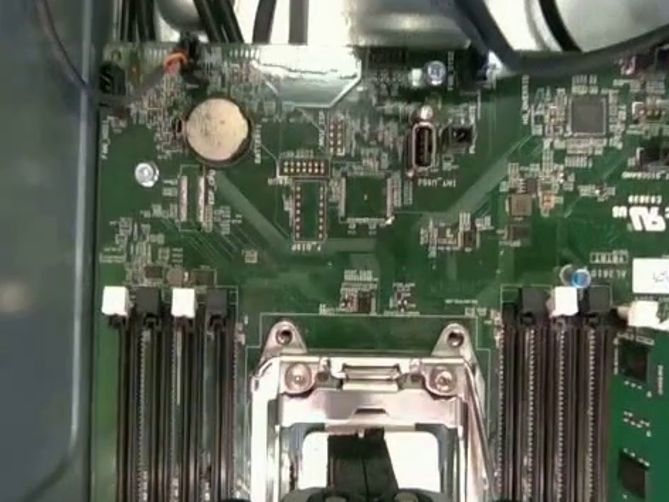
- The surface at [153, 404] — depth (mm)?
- 181 millimeters
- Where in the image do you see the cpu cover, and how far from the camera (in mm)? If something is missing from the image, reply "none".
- [364, 377], 180 millimeters
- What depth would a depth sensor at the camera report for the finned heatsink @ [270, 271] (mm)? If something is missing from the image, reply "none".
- none
